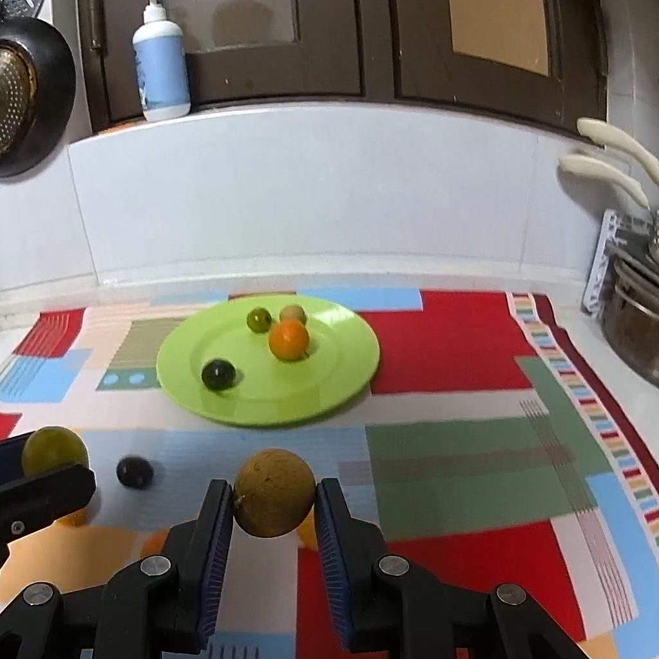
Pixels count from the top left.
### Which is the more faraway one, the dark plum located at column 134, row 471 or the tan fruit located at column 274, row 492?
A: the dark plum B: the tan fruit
A

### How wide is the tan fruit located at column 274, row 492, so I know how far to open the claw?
2.4 cm.

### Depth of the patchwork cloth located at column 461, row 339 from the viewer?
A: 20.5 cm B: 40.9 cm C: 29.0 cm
B

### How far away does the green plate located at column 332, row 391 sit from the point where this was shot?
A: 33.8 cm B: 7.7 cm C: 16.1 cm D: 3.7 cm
A

